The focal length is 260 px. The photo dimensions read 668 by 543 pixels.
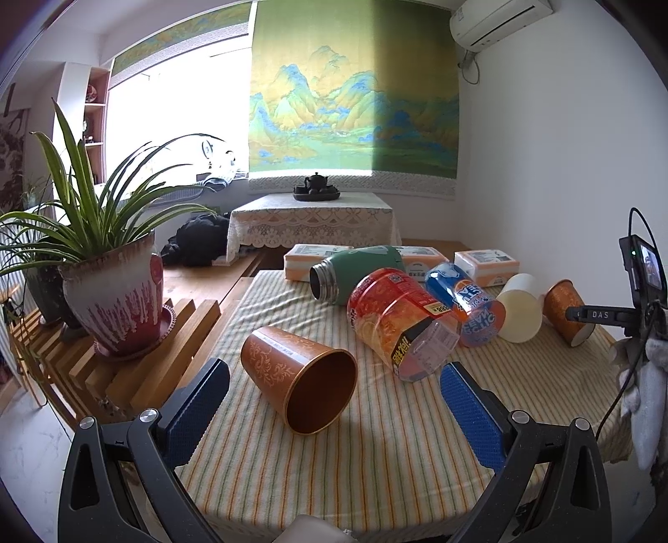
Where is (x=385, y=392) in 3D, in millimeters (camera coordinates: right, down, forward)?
(46, 102, 222)

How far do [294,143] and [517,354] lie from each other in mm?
1702

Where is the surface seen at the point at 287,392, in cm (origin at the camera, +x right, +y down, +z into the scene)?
(-3.1, 6.9, 15.2)

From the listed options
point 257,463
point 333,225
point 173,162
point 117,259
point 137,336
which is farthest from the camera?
point 173,162

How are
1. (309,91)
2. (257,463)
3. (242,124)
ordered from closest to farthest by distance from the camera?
(257,463) → (309,91) → (242,124)

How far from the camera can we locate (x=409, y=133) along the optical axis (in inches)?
57.79

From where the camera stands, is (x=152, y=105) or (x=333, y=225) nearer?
(x=333, y=225)

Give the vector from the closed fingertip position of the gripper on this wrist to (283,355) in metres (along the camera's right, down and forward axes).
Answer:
(-0.037, 0.017, 0.047)

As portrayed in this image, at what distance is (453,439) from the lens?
0.551ft

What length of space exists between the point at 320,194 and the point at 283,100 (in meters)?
0.85

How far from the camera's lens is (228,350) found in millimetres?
267

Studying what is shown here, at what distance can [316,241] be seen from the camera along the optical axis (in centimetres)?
108.7

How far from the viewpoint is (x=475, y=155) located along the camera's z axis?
4.607 ft

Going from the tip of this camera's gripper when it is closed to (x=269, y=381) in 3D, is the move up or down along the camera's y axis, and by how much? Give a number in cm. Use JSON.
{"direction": "down", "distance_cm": 3.5}

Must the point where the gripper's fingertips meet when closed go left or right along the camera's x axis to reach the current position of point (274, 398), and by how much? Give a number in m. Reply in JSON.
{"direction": "left", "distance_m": 0.042}

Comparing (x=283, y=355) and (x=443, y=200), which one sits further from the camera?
(x=443, y=200)

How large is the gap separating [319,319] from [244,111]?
178.2 cm

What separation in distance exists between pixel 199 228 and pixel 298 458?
1348mm

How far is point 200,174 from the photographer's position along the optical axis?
65.32 inches

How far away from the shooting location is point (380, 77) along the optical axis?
50.56 inches

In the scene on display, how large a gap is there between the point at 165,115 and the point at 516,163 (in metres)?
2.56

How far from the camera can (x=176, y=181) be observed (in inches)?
67.07

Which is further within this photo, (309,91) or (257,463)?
(309,91)

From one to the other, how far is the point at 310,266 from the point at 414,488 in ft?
1.13

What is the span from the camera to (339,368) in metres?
0.21

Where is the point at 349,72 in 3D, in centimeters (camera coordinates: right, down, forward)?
(9.5, -140.6, 127.6)

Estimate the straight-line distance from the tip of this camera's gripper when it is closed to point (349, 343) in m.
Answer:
0.16
